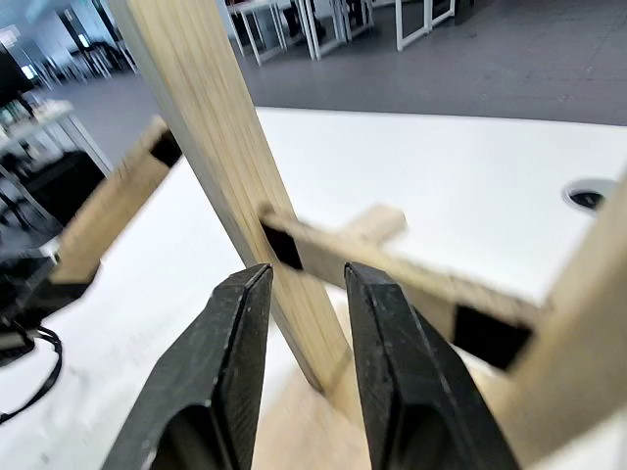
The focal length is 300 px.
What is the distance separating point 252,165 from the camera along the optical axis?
13.7cm

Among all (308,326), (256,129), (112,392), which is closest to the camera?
(256,129)

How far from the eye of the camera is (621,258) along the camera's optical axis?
0.211 feet

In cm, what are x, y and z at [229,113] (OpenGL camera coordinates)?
(-3.4, 5.8, -12.4)

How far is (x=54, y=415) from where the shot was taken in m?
0.279

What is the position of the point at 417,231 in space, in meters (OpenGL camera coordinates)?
(0.113, 0.022, -0.316)

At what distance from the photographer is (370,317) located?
0.067 meters

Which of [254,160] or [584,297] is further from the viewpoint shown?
[254,160]

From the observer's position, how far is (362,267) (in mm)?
87

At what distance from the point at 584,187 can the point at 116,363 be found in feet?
1.647

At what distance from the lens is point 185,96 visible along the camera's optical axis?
0.111 metres

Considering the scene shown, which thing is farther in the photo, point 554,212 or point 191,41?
point 554,212

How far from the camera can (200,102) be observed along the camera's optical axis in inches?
4.52

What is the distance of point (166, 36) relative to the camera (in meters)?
0.102

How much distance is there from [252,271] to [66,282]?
0.537 ft

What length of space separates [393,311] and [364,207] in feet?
1.019

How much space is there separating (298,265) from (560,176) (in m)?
0.330

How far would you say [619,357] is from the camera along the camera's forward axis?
2.92 inches

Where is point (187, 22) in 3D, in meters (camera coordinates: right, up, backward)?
(-0.044, 0.082, -0.106)

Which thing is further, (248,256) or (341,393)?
(341,393)

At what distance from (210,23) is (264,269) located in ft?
0.314

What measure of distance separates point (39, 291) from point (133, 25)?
162mm

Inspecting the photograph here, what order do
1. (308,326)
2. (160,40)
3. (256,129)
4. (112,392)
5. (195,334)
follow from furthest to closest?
(112,392), (308,326), (256,129), (160,40), (195,334)
